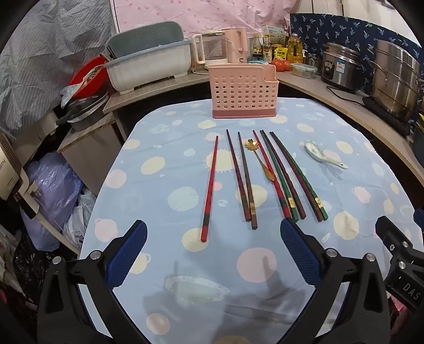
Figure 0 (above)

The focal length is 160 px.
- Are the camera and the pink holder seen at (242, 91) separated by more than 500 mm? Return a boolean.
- false
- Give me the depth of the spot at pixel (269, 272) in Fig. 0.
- 156 mm
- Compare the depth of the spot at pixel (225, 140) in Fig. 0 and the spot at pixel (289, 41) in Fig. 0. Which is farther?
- the spot at pixel (289, 41) in Fig. 0
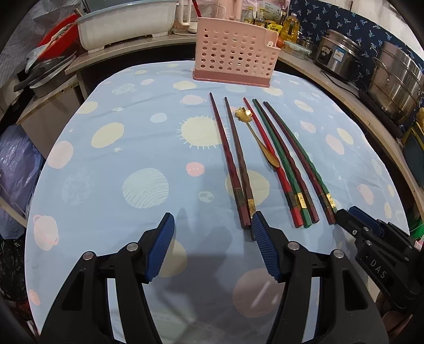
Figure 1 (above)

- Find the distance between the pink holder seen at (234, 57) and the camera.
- 274 mm
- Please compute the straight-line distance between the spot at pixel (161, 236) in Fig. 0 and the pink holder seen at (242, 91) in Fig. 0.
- 372 mm
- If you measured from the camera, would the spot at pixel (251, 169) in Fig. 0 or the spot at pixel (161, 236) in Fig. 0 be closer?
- the spot at pixel (161, 236) in Fig. 0
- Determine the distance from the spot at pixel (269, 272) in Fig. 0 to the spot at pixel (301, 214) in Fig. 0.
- 94 mm
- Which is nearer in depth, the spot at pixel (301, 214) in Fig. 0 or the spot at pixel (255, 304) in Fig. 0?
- the spot at pixel (255, 304) in Fig. 0
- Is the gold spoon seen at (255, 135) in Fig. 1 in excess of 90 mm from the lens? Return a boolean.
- true
